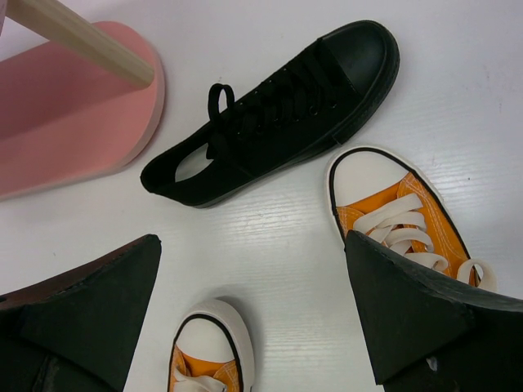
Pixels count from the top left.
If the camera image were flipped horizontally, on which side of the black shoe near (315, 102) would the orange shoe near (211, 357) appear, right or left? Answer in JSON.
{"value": "right"}
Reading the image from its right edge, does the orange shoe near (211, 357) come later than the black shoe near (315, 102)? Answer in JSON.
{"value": "yes"}
